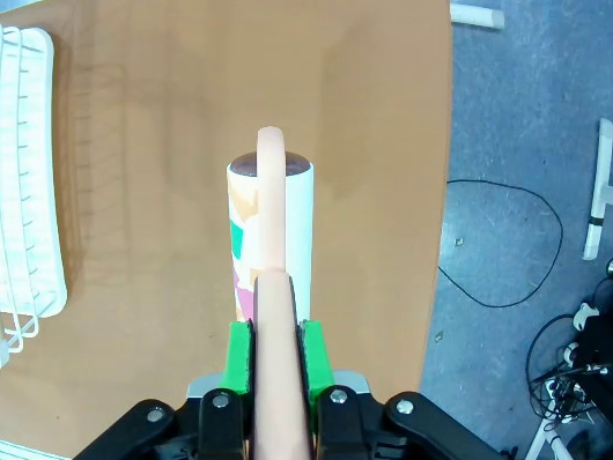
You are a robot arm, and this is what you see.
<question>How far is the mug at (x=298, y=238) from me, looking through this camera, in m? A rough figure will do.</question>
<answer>0.22</answer>
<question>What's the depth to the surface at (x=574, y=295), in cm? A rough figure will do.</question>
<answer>124</answer>
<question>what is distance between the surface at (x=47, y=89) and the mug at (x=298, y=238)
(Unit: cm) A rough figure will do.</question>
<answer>34</answer>
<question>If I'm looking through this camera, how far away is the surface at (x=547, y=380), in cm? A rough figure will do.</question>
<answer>128</answer>
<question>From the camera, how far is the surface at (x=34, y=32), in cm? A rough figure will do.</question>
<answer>34</answer>
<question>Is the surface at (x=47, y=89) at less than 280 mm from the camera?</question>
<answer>no</answer>
